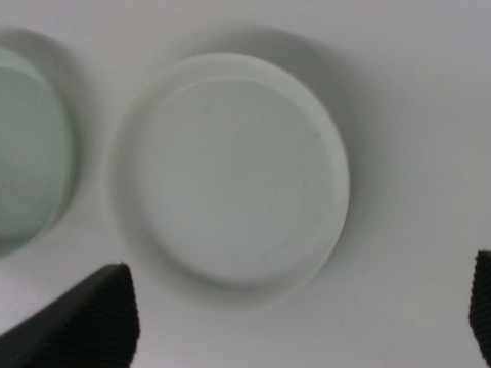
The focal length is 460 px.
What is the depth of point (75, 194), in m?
0.38
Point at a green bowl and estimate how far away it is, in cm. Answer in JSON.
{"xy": [7, 143], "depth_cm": 40.3}
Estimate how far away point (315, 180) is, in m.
0.32
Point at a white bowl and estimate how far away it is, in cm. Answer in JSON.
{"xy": [233, 175], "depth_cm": 33.8}
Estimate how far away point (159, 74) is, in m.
0.34
